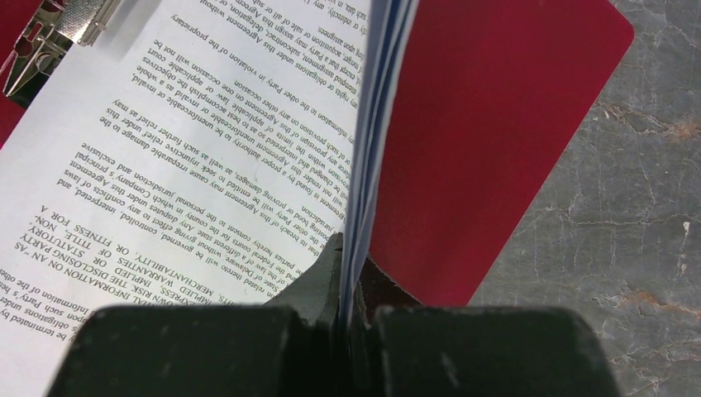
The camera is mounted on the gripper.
Determine whether the spot at (287, 223) or the spot at (674, 107) is closer to the camera. Going with the spot at (287, 223).
how far is the files seen at (165, 149) from the spot at (329, 203) in real life
[inches] They're about 2.9 inches apart.
What's the camera depth reading for the files seen at (165, 149), in inches? About 6.0 inches.
The spot at (231, 173) from the spot at (138, 77), distance, in inches? It comes to 2.2 inches.
Looking at this photo, what's the depth of the spot at (138, 77), in inches? 5.9 inches or so.
